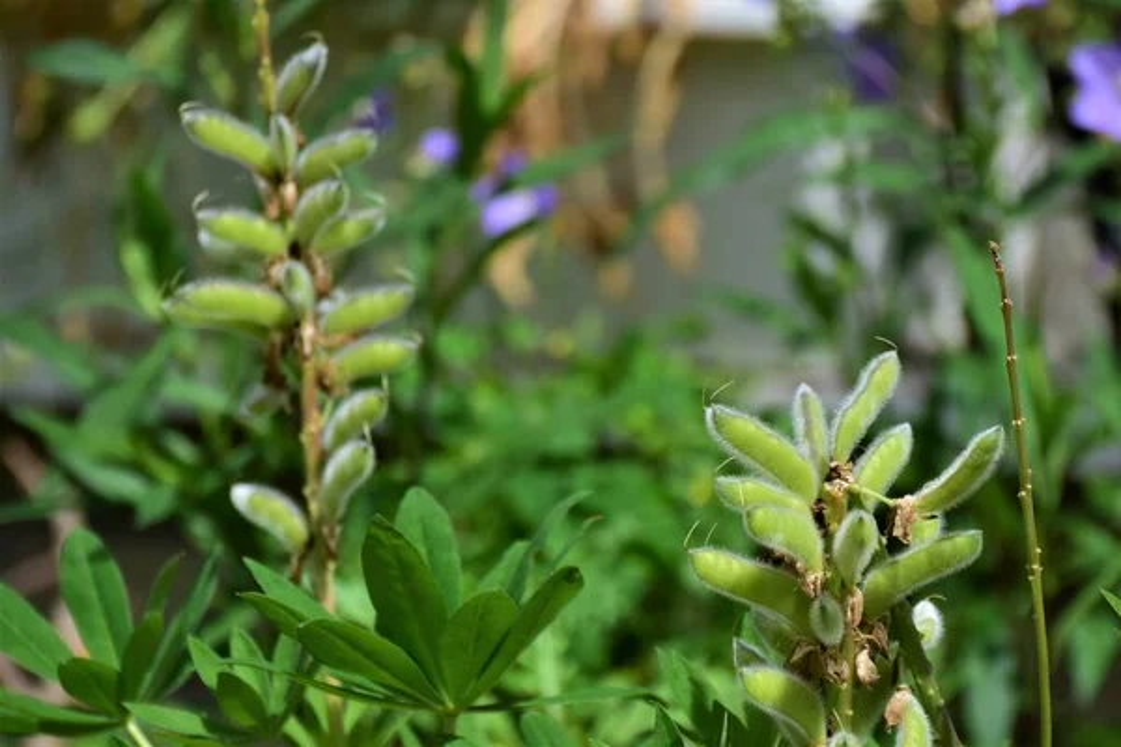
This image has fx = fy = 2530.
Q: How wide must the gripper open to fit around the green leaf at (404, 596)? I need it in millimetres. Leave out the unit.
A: 17
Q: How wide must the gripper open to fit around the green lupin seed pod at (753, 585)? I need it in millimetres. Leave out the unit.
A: 11
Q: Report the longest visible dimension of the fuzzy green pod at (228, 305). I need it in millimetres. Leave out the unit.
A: 37
